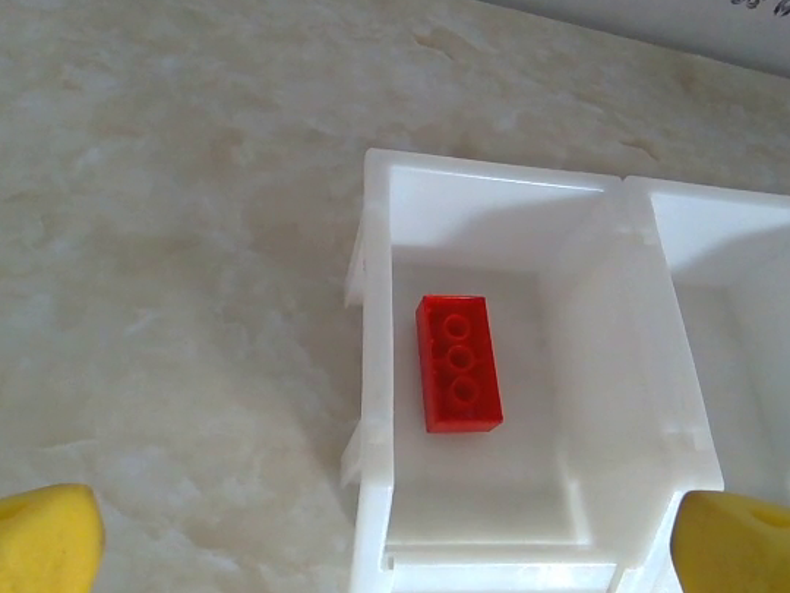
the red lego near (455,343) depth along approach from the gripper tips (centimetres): 17
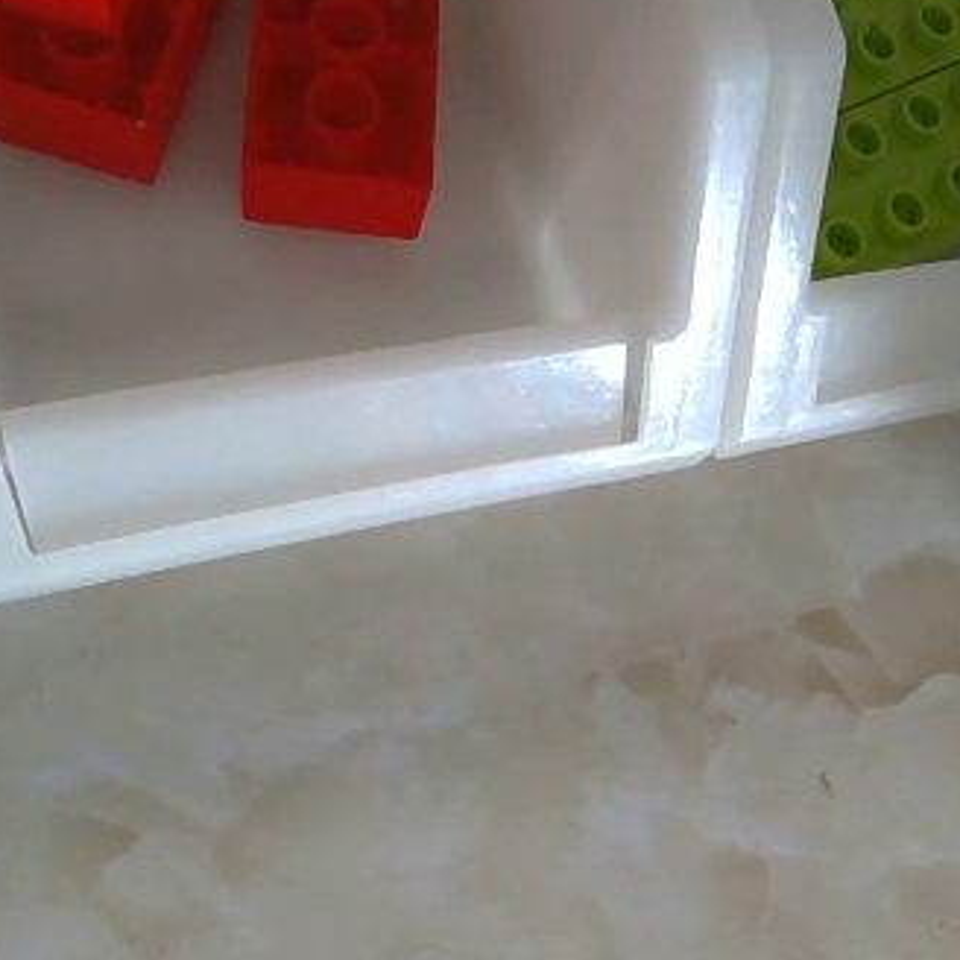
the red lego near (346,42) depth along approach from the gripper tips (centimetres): 15
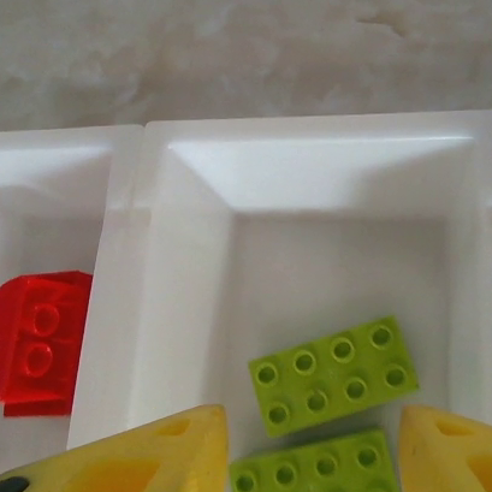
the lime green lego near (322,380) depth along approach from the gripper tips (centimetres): 8
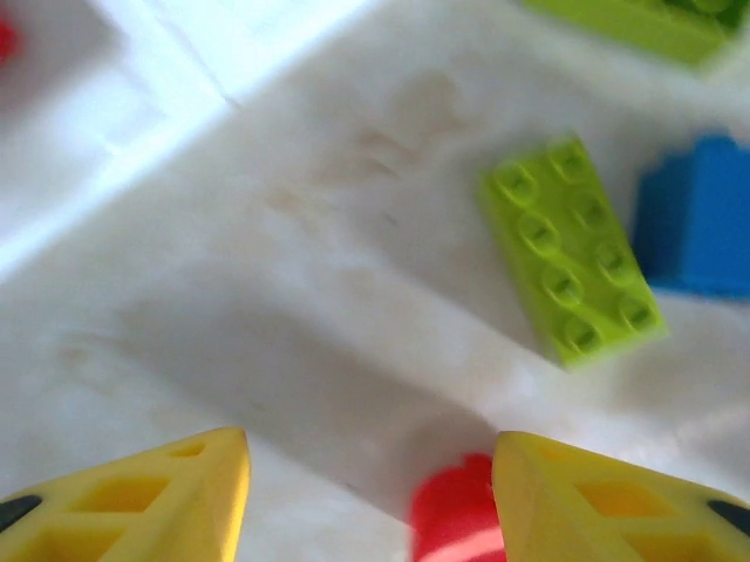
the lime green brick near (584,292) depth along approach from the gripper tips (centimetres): 5
